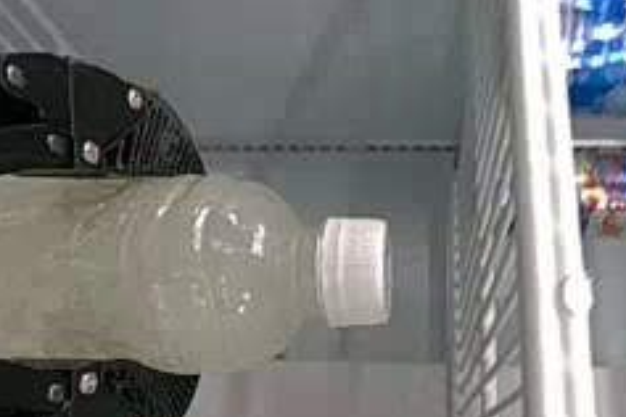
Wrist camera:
1. How wide is the white cap where the fingers would close on it, in cm? Format: JSON
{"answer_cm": 2.0}
2. What's the distance from my viewpoint to the white cap, in cm? Format: JSON
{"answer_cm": 15.8}
3. Estimate the distance between the camera and the bottle @ (x=173, y=273). Measure in cm. Format: JSON
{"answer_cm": 14.2}
4. What's the end-to-end length of the white cap, in cm? Format: JSON
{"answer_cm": 2.8}
